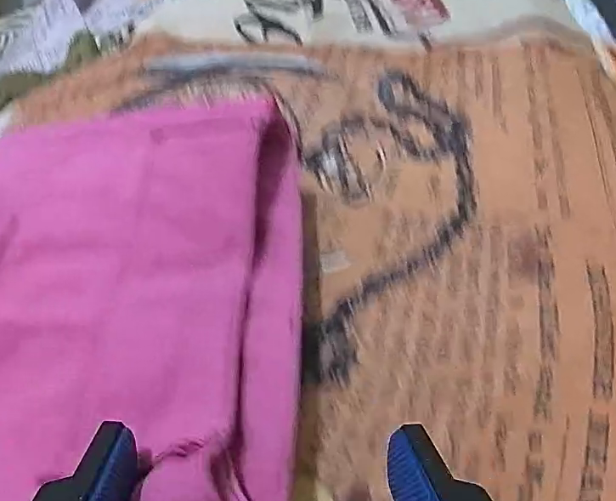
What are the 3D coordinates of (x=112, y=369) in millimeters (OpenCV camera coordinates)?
(-54, 32, 135)

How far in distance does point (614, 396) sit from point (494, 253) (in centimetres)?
8.2

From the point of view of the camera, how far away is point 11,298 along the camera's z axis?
0.158m

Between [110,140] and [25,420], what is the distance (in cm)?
12.5

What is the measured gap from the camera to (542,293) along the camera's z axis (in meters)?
0.197

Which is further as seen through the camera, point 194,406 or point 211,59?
point 211,59

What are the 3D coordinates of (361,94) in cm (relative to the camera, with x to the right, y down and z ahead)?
(3.4, -9.6, 31.2)

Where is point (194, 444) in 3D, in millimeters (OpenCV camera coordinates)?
(-26, 45, 115)

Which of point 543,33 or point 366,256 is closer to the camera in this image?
point 366,256

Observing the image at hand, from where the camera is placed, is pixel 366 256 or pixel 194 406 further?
pixel 366 256

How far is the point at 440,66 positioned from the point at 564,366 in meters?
0.218

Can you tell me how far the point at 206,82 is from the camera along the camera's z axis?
322 millimetres

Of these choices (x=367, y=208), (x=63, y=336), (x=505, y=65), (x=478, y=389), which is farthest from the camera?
(x=505, y=65)

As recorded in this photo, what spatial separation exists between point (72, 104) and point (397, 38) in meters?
0.239

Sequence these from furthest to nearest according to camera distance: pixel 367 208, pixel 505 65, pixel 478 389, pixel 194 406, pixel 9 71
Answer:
pixel 9 71 → pixel 505 65 → pixel 367 208 → pixel 478 389 → pixel 194 406

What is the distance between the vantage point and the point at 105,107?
320 millimetres

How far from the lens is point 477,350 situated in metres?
0.183

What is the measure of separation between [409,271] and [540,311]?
0.192 ft

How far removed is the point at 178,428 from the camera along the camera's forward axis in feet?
0.393

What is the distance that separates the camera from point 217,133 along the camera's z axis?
20.2 cm

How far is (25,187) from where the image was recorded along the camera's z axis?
0.192 metres

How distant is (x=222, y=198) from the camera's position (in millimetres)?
181

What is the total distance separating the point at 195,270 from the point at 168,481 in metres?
0.072
